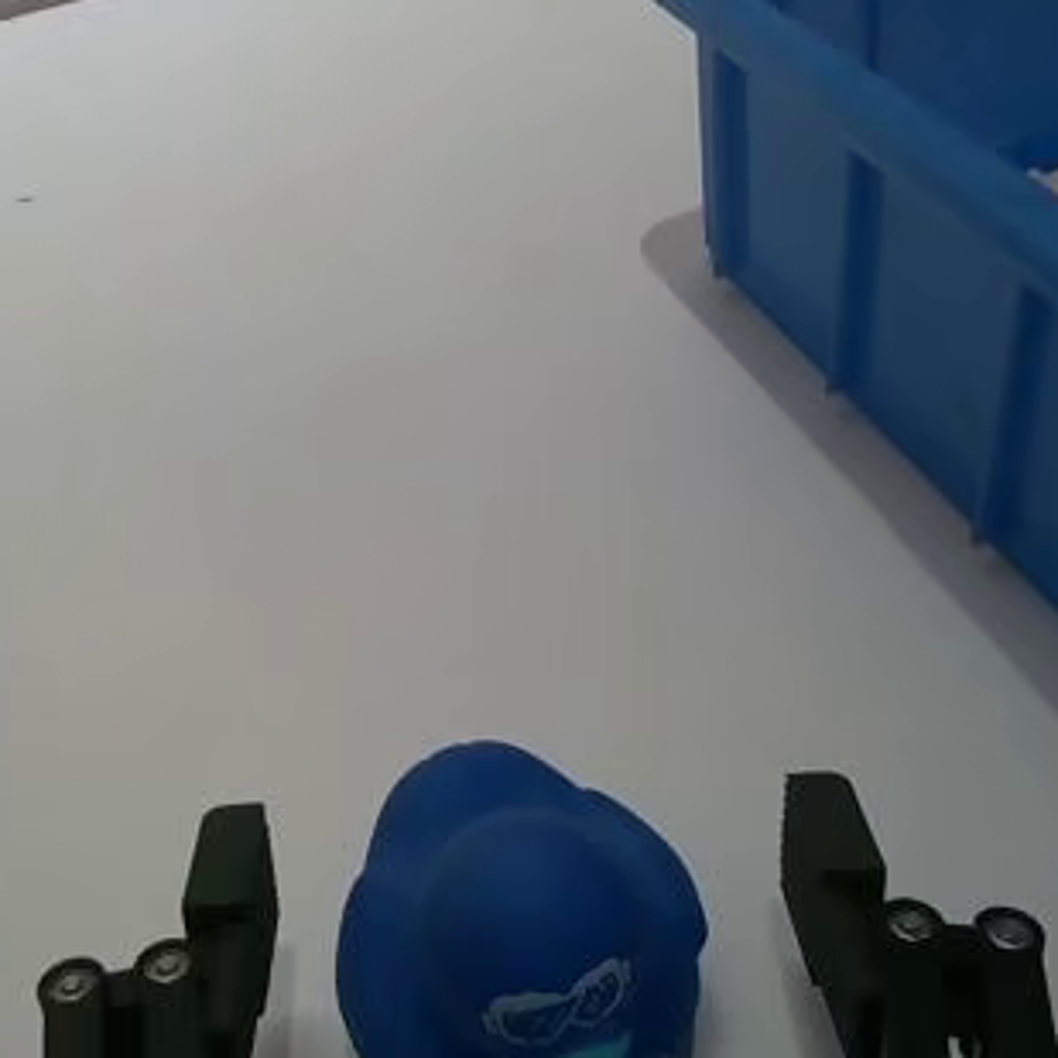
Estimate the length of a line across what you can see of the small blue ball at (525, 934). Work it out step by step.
Actual size ≈ 4.5 cm
Edge pixels: (340, 934), (707, 934)
Size in the image = 707 - 340 = 367 px
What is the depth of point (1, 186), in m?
0.354
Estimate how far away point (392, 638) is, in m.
0.225
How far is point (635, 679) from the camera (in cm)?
21.7
